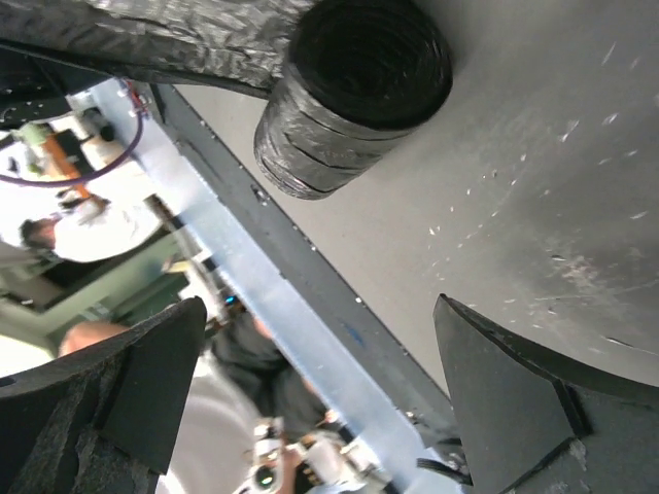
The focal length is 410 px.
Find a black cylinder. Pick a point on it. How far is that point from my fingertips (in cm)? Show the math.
Where the fingertips would meet: at (319, 305), depth ≈ 14.9 cm
Black cylinder: at (367, 67), depth ≈ 11.3 cm
Forward = object depth - fingertip depth = 11.3 - 14.9 = -3.6 cm
Right of the fingertips ≈ 1.4 cm
Down from the fingertips ≈ -7.2 cm
Distance = √(forward² + right² + down²) = √((-3.6)² + 1.4² + (-7.2)²) = 8.2 cm
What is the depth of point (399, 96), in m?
0.108
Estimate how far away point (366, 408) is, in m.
0.512
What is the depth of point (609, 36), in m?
0.085
